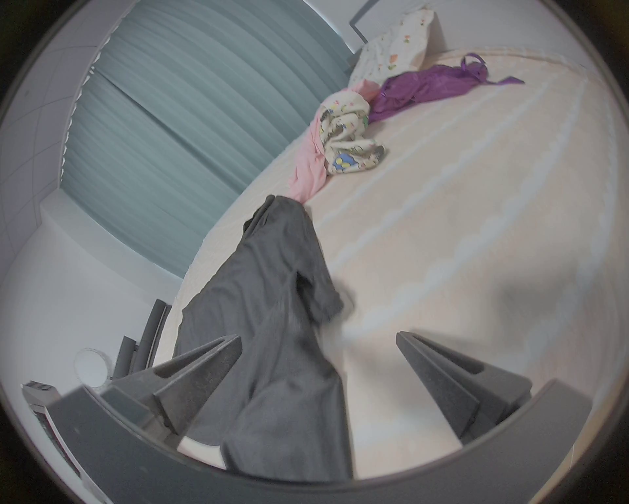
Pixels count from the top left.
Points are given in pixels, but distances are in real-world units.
Estimate the distance that separates the point at column 369, row 286 and the point at column 229, row 164.

168.9 centimeters

What distance separates the point at column 178, row 187 from the camera?

138.7 centimeters

what is distance between the point at column 380, row 220 and the point at column 415, row 313

10.0 centimeters

If I'm looking through this camera, how far away is the point at column 380, row 220?

16.9 centimeters

Need depth of the point at column 427, row 180 from the camera.

15.1 centimeters

